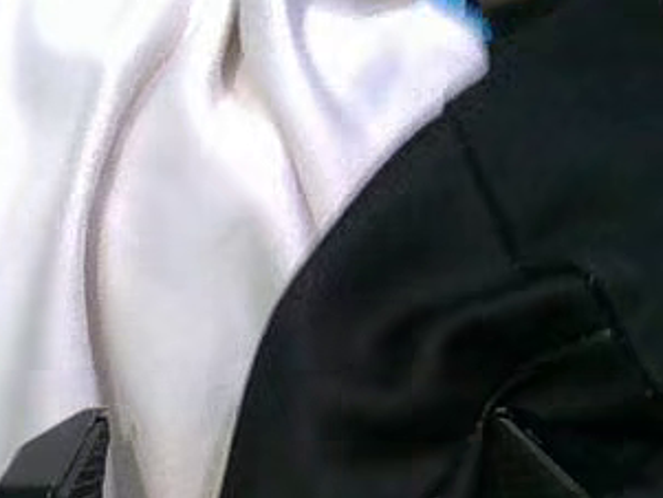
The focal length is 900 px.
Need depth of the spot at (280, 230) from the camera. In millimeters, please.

117

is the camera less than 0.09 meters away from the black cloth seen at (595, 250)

No.

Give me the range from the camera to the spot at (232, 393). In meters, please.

0.112

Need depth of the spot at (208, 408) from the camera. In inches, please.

4.4

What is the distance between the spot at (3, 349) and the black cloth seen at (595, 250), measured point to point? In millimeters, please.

79

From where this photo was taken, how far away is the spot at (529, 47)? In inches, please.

5.3

